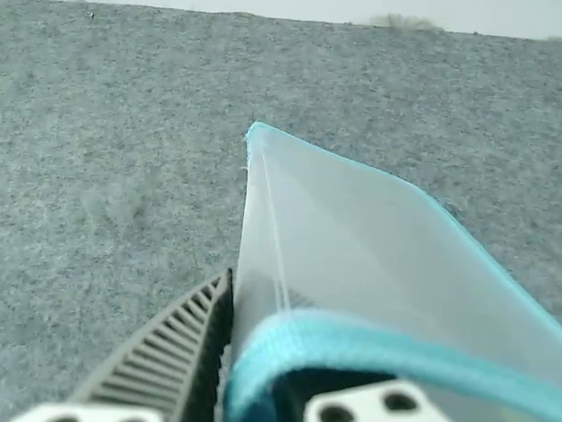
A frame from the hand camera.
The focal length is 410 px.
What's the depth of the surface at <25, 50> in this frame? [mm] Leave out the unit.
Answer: 371
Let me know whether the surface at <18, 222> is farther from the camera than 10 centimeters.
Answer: yes
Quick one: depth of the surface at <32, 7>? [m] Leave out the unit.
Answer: 0.410
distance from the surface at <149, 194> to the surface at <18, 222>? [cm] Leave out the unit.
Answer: 8.4
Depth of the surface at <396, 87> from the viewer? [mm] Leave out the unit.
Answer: 362
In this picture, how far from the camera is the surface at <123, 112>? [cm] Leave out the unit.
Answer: 33.1
